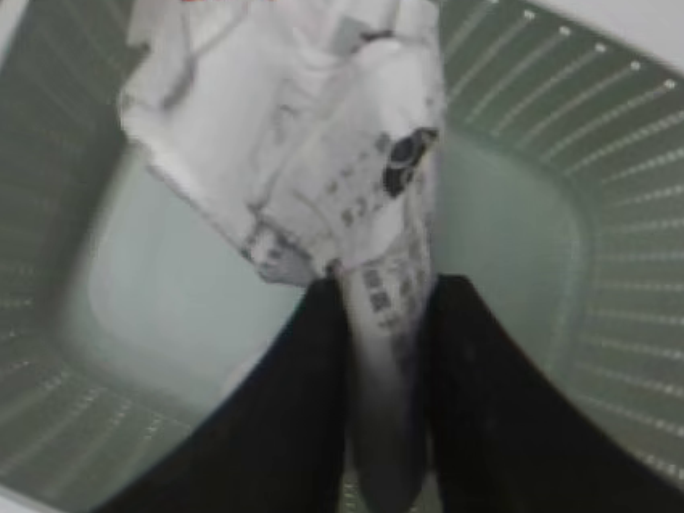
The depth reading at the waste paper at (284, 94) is 103 mm.
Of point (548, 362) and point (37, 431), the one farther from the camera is point (548, 362).
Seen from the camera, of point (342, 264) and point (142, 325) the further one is point (142, 325).
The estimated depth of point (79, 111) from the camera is 217 mm.
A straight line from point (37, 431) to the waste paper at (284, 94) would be 139 mm long.
